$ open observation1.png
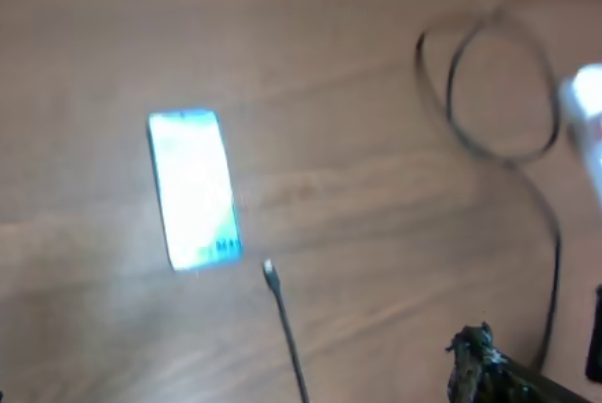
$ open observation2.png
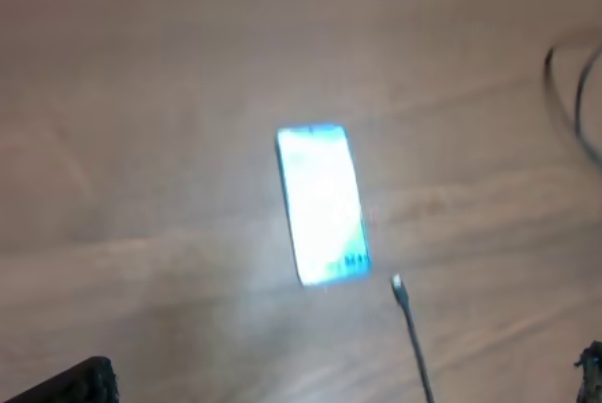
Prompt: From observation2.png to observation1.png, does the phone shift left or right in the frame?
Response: left

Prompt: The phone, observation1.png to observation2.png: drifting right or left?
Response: right

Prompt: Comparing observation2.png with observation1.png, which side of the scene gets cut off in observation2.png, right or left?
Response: right

